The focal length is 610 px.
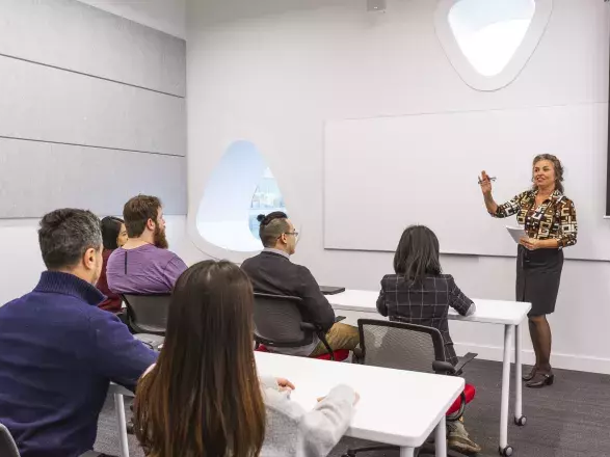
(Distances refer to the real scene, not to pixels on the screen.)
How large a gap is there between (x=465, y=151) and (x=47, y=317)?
12.8 feet

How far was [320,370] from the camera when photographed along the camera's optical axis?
6.64 ft

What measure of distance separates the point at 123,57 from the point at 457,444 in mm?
4197

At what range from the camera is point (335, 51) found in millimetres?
5345

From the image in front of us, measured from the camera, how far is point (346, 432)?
147 centimetres

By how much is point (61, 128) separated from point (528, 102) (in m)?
3.59

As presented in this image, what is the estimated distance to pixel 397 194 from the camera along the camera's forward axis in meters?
5.09

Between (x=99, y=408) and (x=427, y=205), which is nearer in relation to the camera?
(x=99, y=408)

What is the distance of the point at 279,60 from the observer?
562 centimetres

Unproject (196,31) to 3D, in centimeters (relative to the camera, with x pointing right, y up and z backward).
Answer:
(-107, 195, -602)

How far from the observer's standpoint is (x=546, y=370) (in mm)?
4134

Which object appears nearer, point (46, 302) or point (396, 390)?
point (46, 302)

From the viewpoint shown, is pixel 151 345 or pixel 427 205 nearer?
pixel 151 345

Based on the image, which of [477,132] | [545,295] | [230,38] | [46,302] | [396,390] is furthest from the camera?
[230,38]

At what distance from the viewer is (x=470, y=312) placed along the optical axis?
2932 millimetres

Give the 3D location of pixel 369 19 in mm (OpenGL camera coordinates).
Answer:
(544, 1771, -5173)

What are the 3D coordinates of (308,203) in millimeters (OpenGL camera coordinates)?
(27, 231, -5526)

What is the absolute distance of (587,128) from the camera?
4.38m

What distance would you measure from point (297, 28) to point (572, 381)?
3.67m

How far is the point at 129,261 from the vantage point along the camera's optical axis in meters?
3.18

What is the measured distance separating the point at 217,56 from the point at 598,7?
10.9ft

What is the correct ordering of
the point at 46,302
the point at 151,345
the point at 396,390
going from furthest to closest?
1. the point at 151,345
2. the point at 396,390
3. the point at 46,302

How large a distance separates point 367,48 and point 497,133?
52.6 inches
